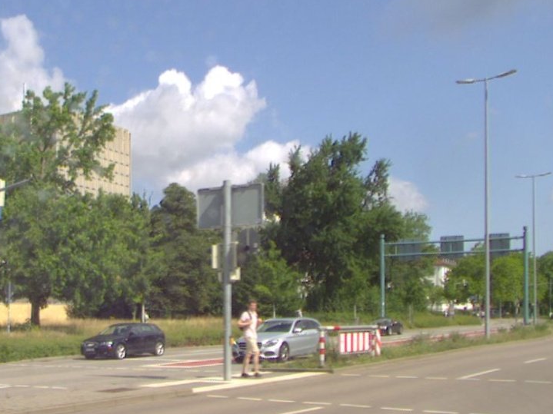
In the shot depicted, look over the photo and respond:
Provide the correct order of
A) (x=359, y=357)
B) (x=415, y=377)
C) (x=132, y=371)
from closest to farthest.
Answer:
(x=415, y=377), (x=132, y=371), (x=359, y=357)

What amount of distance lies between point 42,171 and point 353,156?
41673 millimetres

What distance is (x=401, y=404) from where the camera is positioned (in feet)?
43.4

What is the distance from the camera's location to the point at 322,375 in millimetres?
19311

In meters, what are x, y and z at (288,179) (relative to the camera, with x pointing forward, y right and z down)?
(80.56, 0.93, -2.63)

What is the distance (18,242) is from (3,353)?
523 inches

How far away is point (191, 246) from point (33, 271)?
63.9ft

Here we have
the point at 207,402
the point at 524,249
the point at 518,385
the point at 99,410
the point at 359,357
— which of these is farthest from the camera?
the point at 524,249

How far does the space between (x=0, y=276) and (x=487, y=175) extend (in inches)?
1056

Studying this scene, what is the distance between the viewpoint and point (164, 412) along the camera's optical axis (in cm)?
1173

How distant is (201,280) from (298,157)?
2611 cm

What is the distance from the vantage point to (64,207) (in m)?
40.8

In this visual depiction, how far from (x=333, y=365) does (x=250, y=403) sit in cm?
826

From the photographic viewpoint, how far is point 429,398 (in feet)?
46.8

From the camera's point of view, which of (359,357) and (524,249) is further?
(524,249)

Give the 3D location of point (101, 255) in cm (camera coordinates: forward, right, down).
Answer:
(4033, -937, 239)

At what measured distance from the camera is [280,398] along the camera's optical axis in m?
14.1

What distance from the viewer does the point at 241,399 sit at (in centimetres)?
1386

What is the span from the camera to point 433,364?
23.0 metres

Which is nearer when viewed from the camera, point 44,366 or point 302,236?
point 44,366

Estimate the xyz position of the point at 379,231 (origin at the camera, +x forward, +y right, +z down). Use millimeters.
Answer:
(77347, 9569, 2402)

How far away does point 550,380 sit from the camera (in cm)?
1800

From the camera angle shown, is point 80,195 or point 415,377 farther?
point 80,195
